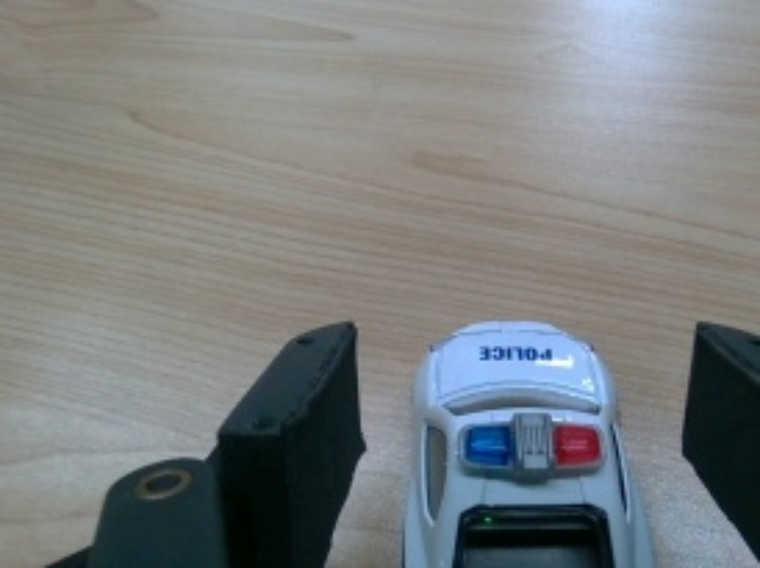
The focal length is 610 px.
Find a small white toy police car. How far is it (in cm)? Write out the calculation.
Pixel: (525, 538)
Opposite edges: (409, 491), (636, 491)
Size in pixels = 636 - 409 = 227 px
Actual size ≈ 3.7 cm
Depth = focal length × actual size / size in pixels = 610 × 3.7 / 227 = 9.9 cm
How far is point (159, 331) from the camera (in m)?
0.144
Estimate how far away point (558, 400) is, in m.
0.110
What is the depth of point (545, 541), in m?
0.091
